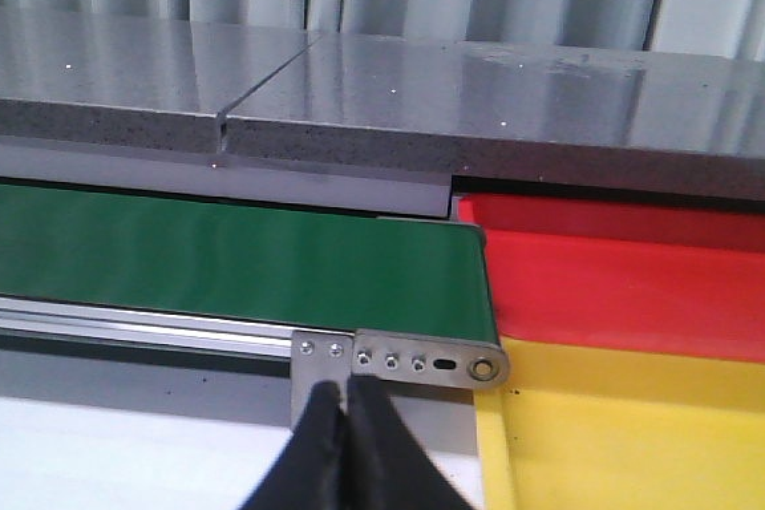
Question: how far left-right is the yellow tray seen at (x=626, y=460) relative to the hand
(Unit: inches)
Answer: About 6 in right.

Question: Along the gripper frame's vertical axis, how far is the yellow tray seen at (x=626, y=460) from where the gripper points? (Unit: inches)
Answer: Approximately 6 in down.

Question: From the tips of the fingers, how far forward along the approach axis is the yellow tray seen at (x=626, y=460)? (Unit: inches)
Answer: It's 8 in.

